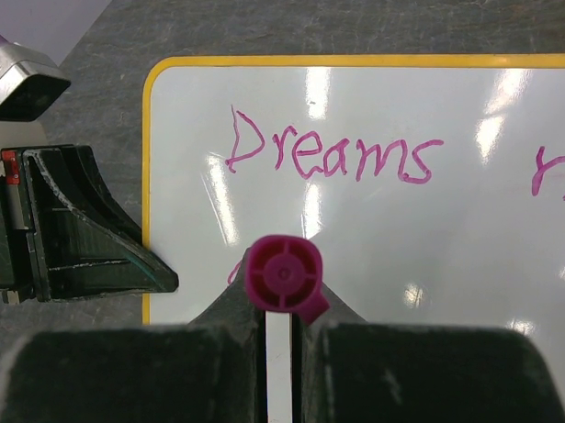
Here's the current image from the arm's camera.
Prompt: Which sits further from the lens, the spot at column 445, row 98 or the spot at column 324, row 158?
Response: the spot at column 324, row 158

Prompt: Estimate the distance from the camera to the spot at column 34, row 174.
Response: 0.217 m

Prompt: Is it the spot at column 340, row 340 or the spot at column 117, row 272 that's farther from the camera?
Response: the spot at column 117, row 272

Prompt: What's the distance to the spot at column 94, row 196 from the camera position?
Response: 0.256 m

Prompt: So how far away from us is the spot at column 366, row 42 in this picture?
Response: 0.426 m

